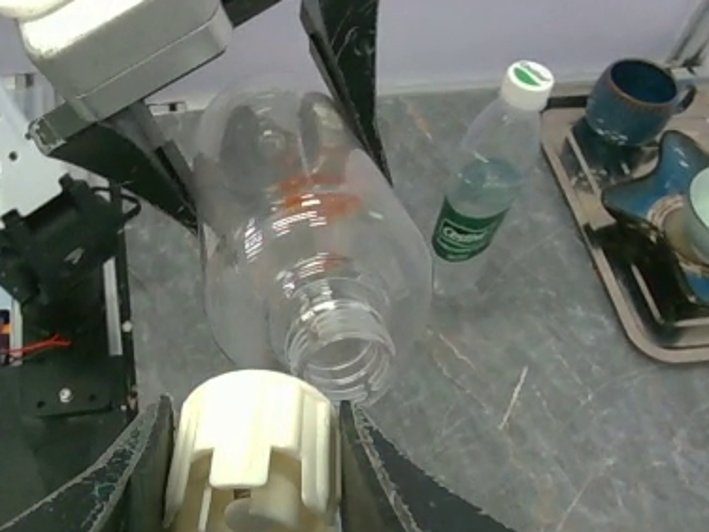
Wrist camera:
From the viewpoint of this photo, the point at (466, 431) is 23.9 in away.
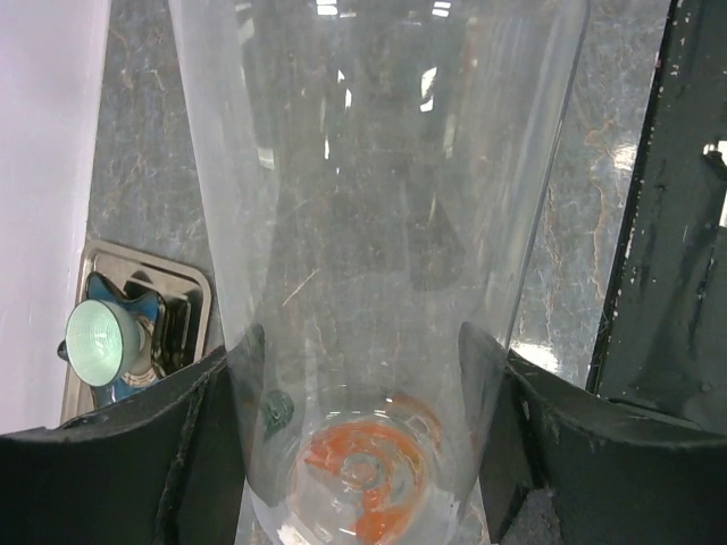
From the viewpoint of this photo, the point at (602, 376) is 15.3 in away.
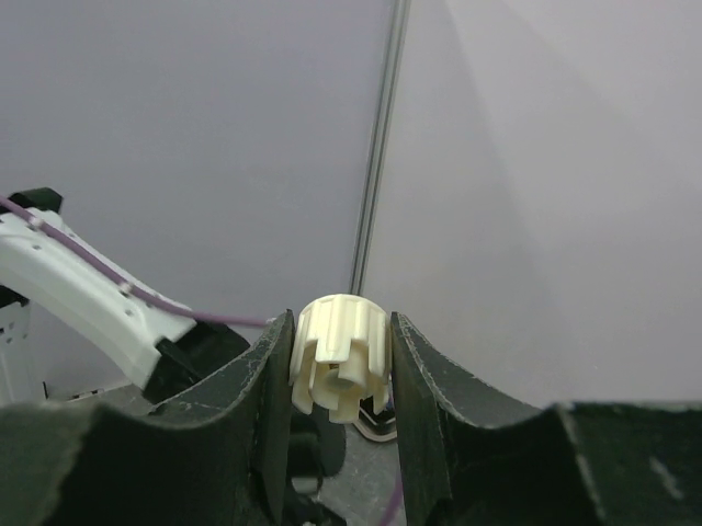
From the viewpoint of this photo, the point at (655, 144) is 23.9 in away.
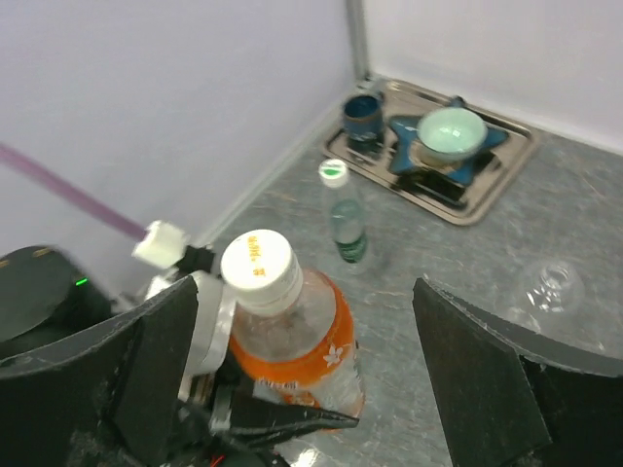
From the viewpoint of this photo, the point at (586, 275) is 21.3 in away.
